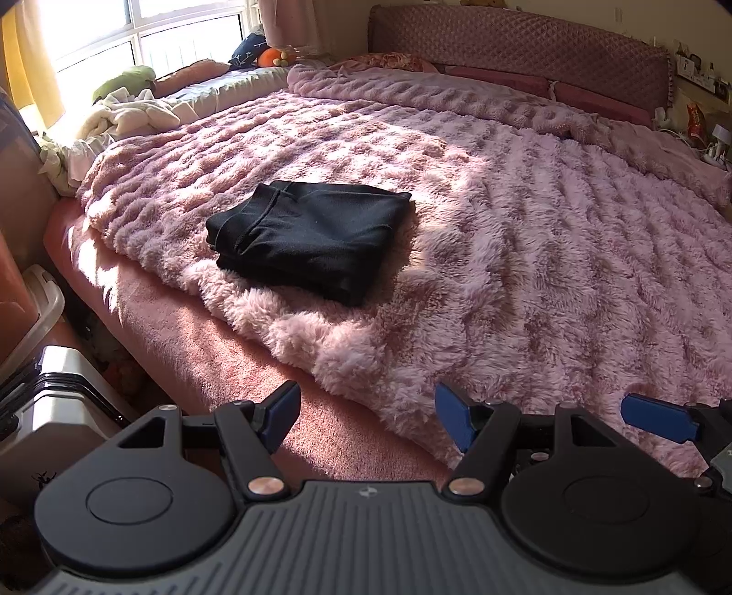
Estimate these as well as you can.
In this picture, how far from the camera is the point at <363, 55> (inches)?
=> around 65.0 in
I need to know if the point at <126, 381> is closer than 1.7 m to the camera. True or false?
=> true
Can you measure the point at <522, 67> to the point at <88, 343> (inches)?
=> around 99.2 in
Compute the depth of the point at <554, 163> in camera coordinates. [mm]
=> around 592 mm
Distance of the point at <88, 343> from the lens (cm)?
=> around 89.9 cm
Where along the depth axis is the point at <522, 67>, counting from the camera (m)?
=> around 1.509 m
